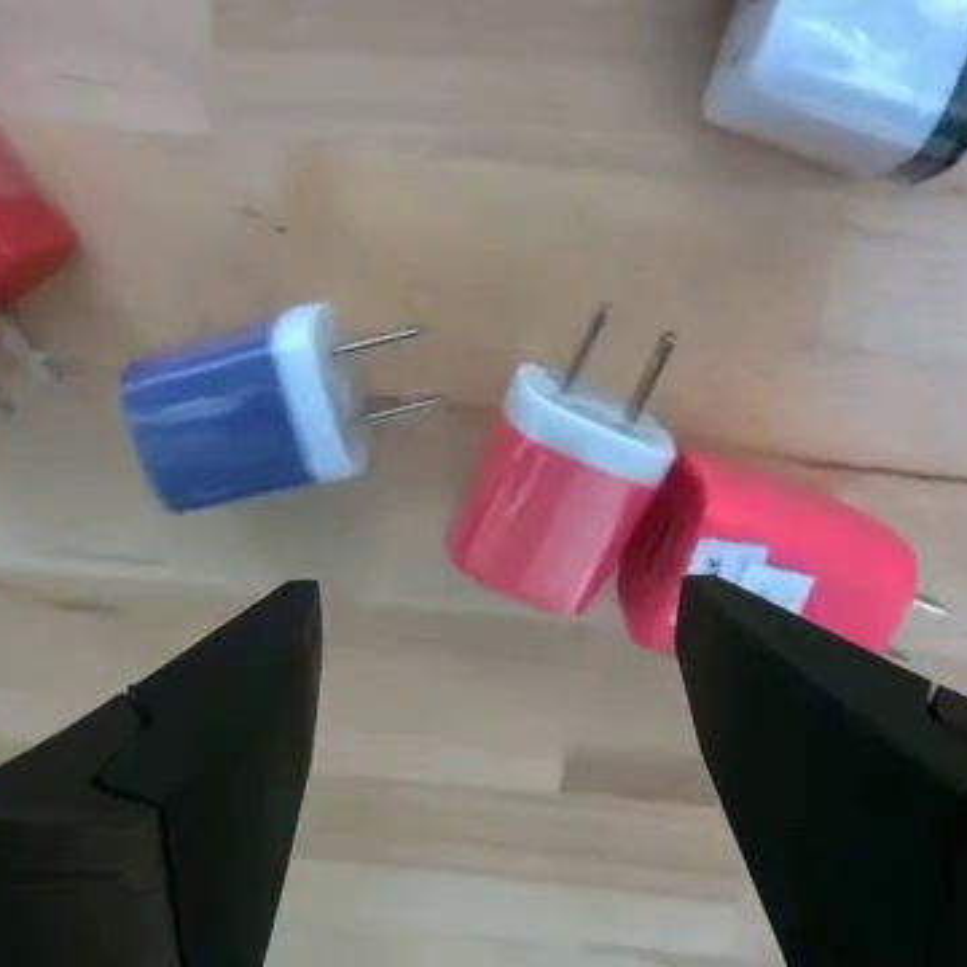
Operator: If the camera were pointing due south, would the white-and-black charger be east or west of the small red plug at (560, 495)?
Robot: west
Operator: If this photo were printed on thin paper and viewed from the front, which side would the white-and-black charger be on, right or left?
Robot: right
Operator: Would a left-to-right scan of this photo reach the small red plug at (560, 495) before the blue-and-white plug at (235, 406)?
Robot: no
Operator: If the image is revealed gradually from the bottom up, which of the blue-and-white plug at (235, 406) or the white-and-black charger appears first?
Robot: the blue-and-white plug
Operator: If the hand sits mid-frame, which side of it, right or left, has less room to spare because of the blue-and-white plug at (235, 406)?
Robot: left
